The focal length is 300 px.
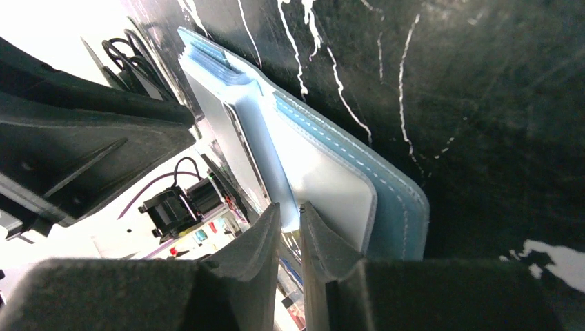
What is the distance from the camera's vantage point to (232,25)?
4.34 inches

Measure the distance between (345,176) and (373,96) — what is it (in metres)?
0.03

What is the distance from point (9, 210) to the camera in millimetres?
151

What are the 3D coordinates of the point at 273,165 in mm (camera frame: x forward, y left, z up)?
(131, 8, 1)

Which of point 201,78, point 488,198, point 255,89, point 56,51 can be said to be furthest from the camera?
point 56,51

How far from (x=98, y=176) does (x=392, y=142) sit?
0.17 meters

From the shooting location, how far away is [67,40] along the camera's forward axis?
0.59m

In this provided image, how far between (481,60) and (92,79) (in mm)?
777

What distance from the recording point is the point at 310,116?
88 millimetres

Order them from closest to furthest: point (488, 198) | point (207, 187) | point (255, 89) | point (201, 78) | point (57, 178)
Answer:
point (488, 198), point (255, 89), point (201, 78), point (57, 178), point (207, 187)

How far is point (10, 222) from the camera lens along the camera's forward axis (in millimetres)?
152

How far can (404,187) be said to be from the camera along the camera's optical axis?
0.07 metres

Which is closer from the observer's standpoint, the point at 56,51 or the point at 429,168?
the point at 429,168

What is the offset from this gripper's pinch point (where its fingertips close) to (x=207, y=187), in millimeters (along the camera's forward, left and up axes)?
(401, 156, -15)

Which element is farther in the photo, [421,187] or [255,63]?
[255,63]

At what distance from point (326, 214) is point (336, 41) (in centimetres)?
6.9

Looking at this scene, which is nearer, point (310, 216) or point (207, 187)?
point (310, 216)

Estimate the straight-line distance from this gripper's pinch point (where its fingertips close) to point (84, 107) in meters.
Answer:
0.13

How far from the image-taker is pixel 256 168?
0.424ft

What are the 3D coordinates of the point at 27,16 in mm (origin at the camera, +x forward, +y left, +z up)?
(556, 497, 286)

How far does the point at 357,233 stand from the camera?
0.10 metres

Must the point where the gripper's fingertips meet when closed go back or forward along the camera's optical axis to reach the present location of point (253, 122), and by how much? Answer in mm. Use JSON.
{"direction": "back", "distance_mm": 33}

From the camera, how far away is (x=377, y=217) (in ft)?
0.27

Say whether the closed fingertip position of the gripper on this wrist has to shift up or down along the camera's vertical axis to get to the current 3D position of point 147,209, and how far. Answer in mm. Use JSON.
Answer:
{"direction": "down", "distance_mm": 48}

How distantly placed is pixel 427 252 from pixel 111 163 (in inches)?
6.55

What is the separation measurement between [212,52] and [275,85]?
54mm

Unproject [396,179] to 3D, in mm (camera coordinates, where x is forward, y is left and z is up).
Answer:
(68, -24, -3)
